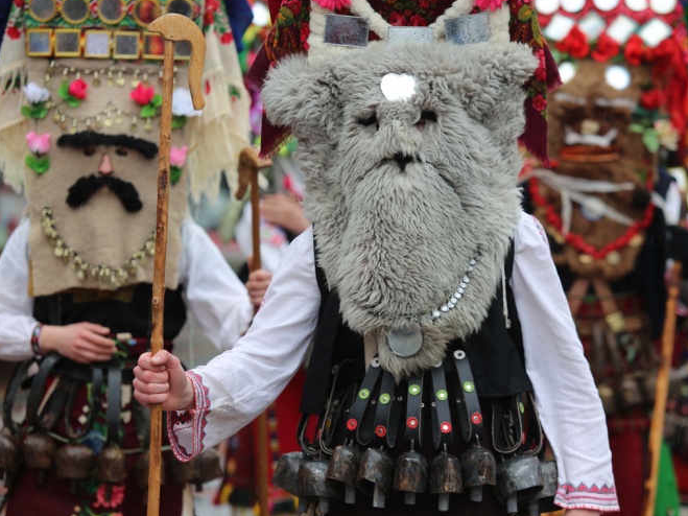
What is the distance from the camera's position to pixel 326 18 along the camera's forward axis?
20.3 ft

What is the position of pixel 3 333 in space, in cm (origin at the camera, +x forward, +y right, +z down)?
(824, -120, 27)

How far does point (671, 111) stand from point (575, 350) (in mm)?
4738

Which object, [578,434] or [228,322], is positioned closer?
[578,434]

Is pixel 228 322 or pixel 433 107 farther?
pixel 228 322

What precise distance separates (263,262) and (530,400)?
239 inches

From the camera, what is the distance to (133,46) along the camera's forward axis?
8.33m

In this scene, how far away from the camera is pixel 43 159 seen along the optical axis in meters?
8.28

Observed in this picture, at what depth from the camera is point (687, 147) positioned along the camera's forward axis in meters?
13.3

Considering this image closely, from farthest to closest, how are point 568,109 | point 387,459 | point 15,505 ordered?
point 568,109, point 15,505, point 387,459

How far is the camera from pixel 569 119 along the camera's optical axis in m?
10.3

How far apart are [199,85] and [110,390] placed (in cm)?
216

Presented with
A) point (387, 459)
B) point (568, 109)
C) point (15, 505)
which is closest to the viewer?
point (387, 459)

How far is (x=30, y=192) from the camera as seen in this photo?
27.3ft

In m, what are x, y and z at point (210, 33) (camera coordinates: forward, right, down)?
(8.53, -0.49, -0.82)

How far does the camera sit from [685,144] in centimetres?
1329

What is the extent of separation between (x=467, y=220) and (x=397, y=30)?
2.08ft

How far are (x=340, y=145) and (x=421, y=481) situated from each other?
910 millimetres

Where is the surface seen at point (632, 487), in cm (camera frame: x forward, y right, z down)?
(980, 121, 96)

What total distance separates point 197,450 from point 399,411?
1.77 ft

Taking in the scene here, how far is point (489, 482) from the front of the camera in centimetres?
570

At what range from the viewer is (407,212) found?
19.0 ft

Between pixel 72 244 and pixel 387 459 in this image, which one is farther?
pixel 72 244
